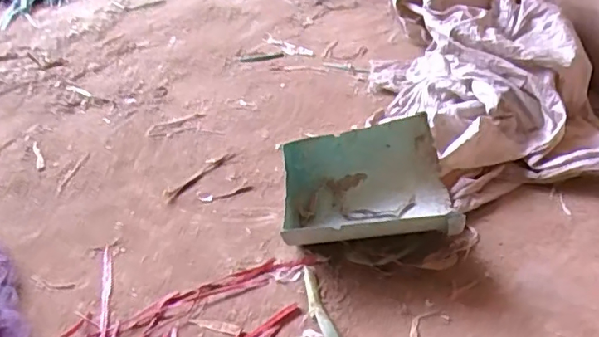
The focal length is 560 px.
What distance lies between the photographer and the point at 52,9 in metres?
2.650

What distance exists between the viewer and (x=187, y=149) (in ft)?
5.013

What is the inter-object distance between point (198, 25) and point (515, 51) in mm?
1386

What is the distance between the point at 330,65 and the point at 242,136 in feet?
1.604

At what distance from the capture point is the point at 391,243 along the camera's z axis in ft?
3.736

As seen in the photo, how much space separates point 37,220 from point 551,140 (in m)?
1.221

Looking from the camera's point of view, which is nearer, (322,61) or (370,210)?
(370,210)

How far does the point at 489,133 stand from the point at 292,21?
3.983 feet

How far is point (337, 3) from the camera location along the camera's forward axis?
95.55 inches

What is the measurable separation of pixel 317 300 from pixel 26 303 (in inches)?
22.28

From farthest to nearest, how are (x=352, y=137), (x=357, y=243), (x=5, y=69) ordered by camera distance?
(x=5, y=69), (x=352, y=137), (x=357, y=243)

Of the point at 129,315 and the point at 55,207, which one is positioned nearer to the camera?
the point at 129,315

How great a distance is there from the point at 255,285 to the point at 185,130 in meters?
0.661

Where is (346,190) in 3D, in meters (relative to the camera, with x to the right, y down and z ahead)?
(0.106, 0.050, 1.268)

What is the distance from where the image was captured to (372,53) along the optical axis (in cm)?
196.3

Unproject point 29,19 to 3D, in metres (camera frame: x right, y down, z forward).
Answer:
(-1.246, -0.687, 2.585)

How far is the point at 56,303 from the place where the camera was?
43.15 inches

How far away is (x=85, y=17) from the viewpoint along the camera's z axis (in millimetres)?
2496

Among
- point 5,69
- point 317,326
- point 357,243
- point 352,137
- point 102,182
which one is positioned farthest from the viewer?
point 5,69

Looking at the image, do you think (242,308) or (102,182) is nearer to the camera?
(242,308)

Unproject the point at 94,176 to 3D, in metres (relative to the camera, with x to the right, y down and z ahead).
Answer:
(-0.534, 0.021, 1.464)

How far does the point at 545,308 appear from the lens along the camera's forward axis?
0.994 metres

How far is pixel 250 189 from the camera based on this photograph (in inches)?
53.61
